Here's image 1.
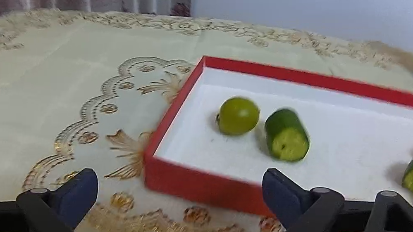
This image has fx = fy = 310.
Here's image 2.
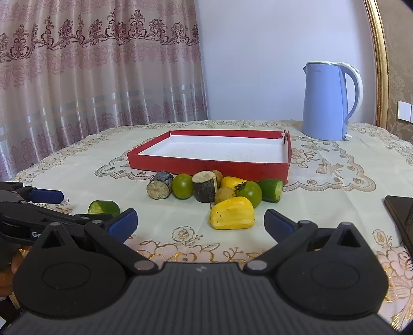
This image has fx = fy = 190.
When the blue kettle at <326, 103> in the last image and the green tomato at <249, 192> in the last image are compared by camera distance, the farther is the blue kettle.
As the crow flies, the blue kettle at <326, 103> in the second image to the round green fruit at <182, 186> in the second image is 18 inches.
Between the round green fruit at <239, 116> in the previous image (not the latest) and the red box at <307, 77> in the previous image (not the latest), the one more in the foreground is the round green fruit.
